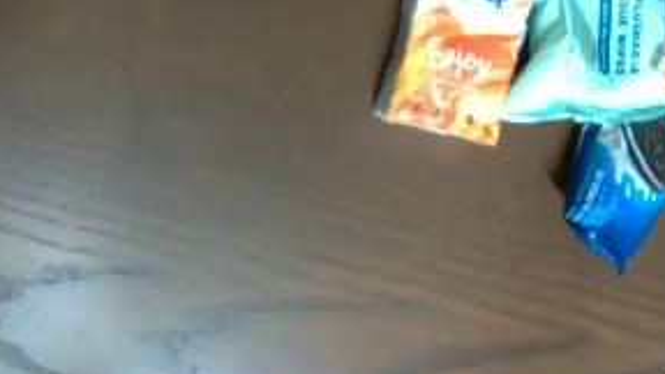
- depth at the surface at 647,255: 386 mm
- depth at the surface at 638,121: 334 mm
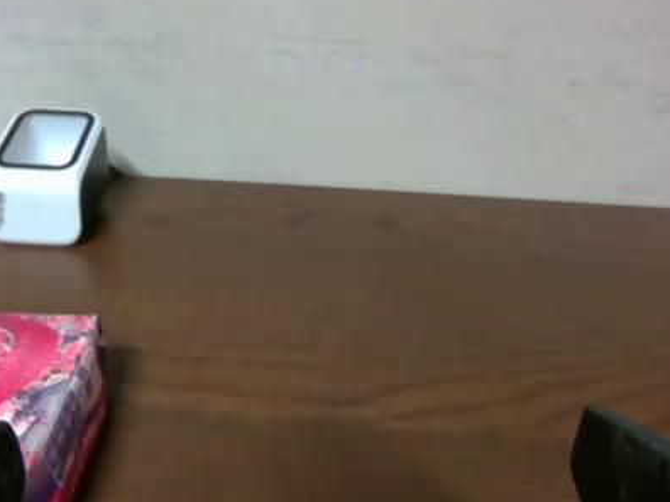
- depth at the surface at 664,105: 586 mm
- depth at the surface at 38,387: 238 mm
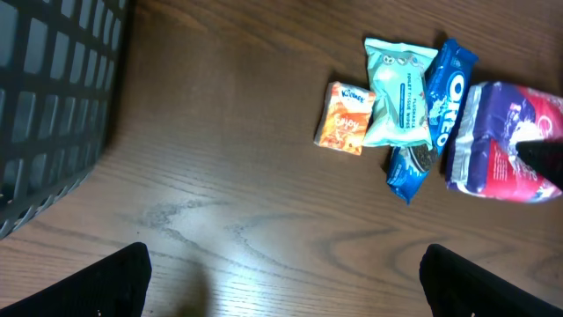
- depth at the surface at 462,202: 389 mm
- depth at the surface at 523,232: 413 mm
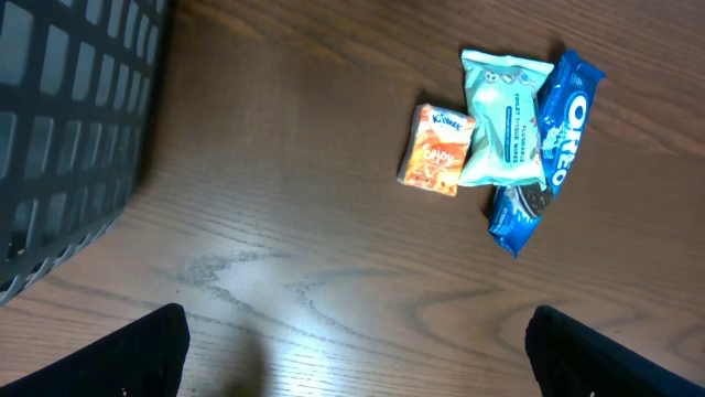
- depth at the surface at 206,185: 315 mm
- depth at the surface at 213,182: 316 mm
